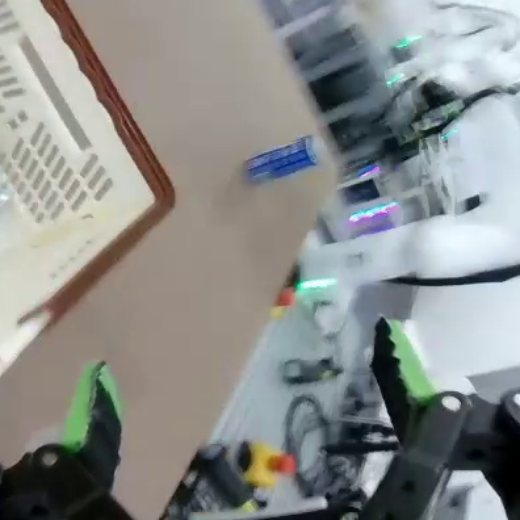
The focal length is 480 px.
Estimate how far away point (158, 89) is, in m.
0.694
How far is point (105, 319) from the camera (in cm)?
52.8
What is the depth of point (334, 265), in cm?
107.7
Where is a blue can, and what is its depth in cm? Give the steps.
Location: (280, 162)
Opposite edges: (248, 174), (314, 149)
Size in pixels = sqrt((314 - 248)**2 + (174 - 149)**2) = 71 px
Actual size ~ 12.4 cm
Distance = focal length * actual size / size in pixels = 480 * 12.4 / 71 = 83.8 cm
